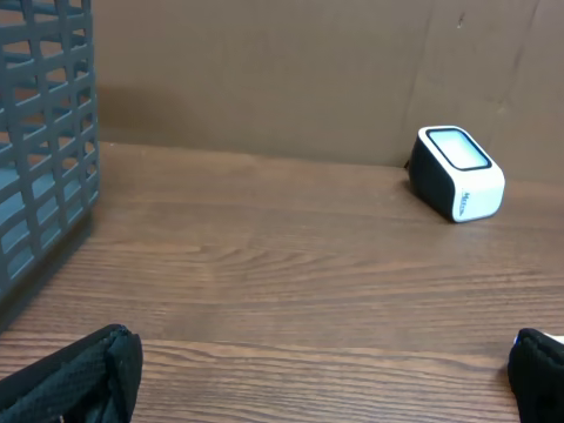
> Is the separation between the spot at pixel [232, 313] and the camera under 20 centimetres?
Nope.
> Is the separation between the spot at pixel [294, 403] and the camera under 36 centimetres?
Yep.
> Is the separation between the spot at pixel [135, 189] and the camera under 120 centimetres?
Yep.
